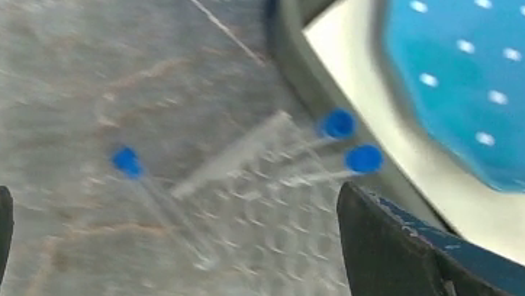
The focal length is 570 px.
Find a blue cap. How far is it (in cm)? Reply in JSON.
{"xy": [364, 160], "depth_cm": 27.3}
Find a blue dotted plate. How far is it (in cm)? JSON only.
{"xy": [509, 37], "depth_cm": 36.0}
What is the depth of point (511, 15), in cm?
36.5
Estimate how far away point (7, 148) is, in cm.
32.1
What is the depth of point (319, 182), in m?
0.36
